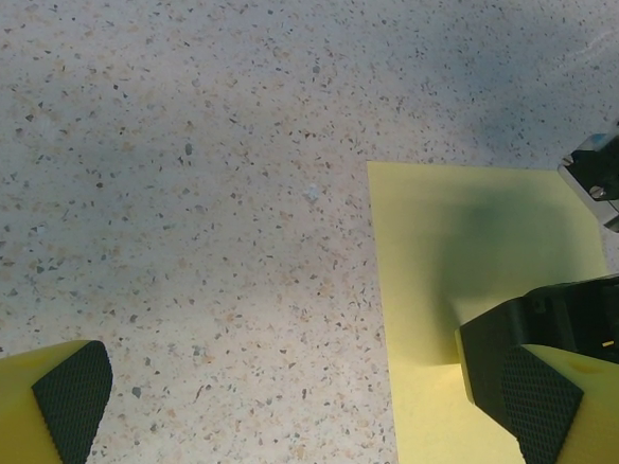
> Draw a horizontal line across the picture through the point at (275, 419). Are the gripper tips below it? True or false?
false
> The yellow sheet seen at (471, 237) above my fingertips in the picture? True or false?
true
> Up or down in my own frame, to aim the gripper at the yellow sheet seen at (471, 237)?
down
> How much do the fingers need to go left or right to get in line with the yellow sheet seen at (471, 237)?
0.099 meters to the right
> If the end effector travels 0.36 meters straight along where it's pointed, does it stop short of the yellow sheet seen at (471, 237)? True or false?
false
